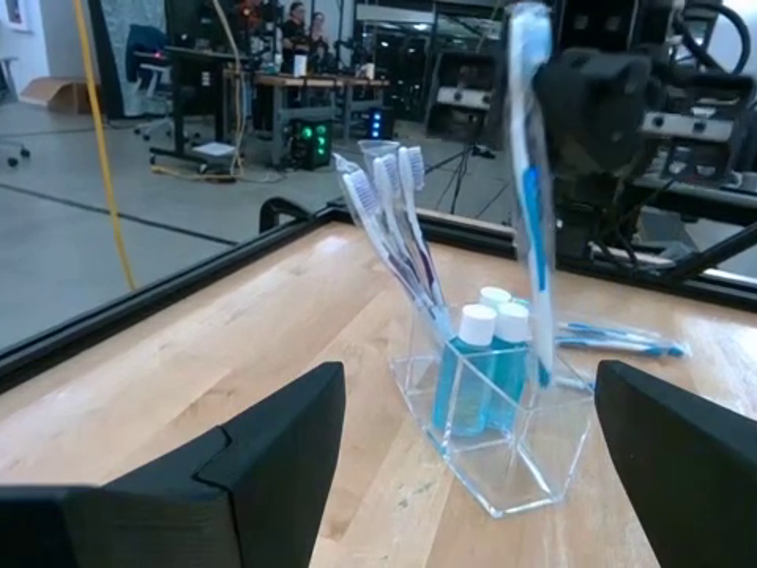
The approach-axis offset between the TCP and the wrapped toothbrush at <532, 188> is 141 millimeters.
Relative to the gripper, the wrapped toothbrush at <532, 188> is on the right.
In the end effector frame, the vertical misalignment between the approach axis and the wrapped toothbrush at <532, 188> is 19 millimeters up.
